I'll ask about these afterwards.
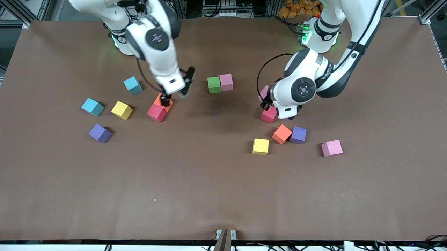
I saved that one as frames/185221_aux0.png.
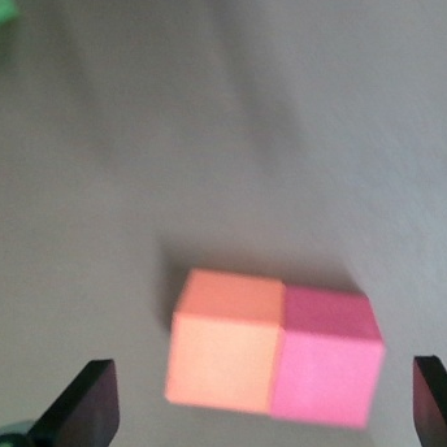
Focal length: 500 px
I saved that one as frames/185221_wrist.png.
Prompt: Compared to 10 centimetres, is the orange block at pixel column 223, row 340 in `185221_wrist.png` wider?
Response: No

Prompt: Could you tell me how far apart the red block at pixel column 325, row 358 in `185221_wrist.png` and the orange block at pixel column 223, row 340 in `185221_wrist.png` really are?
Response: 6.0 centimetres

